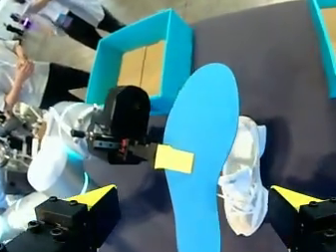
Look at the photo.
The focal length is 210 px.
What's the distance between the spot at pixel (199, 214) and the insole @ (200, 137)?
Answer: The vector from the spot at pixel (199, 214) to the insole @ (200, 137) has a length of 8.8 cm.
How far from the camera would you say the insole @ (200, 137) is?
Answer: The range from the camera to the insole @ (200, 137) is 22.5 cm.
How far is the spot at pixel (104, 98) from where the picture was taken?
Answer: The image puts the spot at pixel (104, 98) at a depth of 81.3 cm.
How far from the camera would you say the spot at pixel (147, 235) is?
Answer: Along the camera's viewing axis, the spot at pixel (147, 235) is 64.8 cm out.
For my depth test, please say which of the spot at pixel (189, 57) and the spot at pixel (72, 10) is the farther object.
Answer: Checking the spot at pixel (189, 57) against the spot at pixel (72, 10), the farther from the camera turns out to be the spot at pixel (72, 10).
